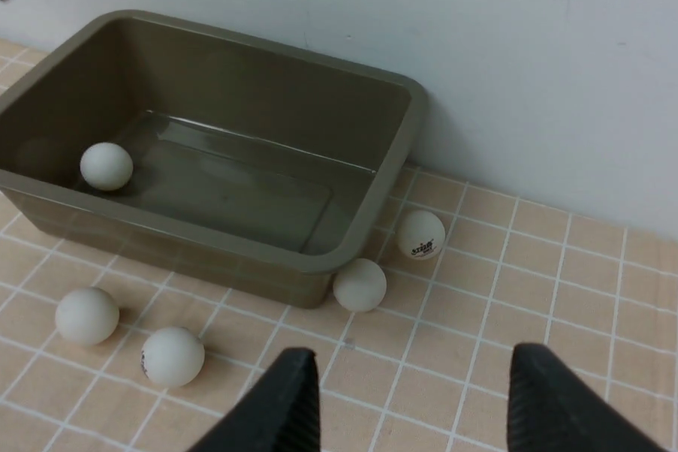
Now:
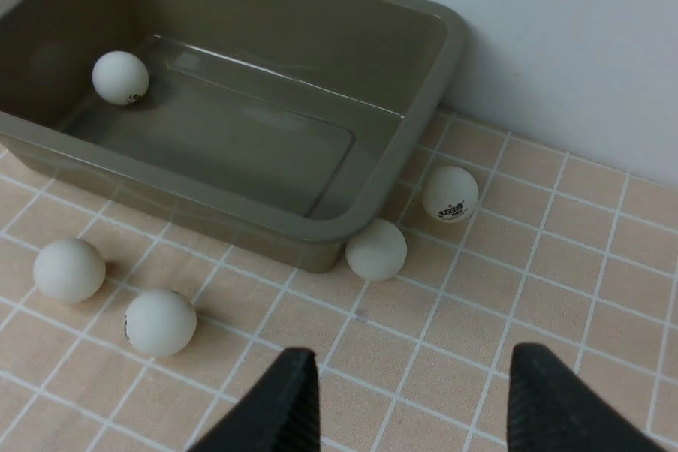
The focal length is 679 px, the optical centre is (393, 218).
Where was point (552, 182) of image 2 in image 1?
[507, 222]
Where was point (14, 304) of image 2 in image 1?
[35, 350]
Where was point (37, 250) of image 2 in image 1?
[53, 302]
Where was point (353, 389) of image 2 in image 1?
[346, 406]
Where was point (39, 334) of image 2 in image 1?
[60, 375]
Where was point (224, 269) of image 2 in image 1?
[224, 309]
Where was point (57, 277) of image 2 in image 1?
[78, 321]
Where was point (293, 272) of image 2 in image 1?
[287, 309]
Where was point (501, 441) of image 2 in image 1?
[482, 442]
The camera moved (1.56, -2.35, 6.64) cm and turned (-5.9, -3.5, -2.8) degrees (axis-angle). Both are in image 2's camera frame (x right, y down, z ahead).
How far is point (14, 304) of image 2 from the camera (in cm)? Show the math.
Same point in image 1: (35, 350)
Lens distortion: small
Without the rotation = (35, 350) rotated by (5.9, 3.5, 2.8) degrees = (87, 260)
Parallax in x = 87 − 14 = 73 px
Pixels from centre = 87 − 393 = -306 px
Depth = (focal length × move right − pixels from centre × move ahead) ÷ parallax = (679 × 1.56 − (-306) × 6.64) ÷ 73 = (1059.24 − (-2031.84)) ÷ 73 = 3091.08 ÷ 73 = 42.3 cm
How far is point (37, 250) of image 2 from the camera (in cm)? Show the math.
Same point in image 1: (53, 302)
Lens distortion: small
Without the rotation = (53, 302) rotated by (5.9, 3.5, 2.8) degrees = (103, 215)
Parallax in x = 103 − 37 = 66 px
Pixels from centre = 103 − 393 = -290 px
Depth = (focal length × move right − pixels from centre × move ahead) ÷ parallax = (679 × 1.56 − (-290) × 6.64) ÷ 66 = (1059.24 − (-1925.6)) ÷ 66 = 2984.84 ÷ 66 = 45.2 cm
